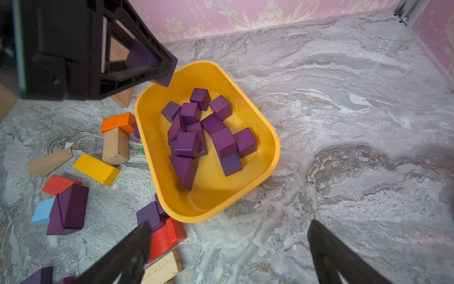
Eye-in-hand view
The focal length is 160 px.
the red block seen at 164,236 horizontal side vs hand: Left
the dozen purple bricks seen at 213,124 left-right relation to gripper: Left
the dozen purple bricks seen at 213,124 range from camera: 283 millimetres
Aim at the red block seen at 164,236 image vertical direction: Down
sensor-to-red block seen at 164,236 distance: 216 millimetres
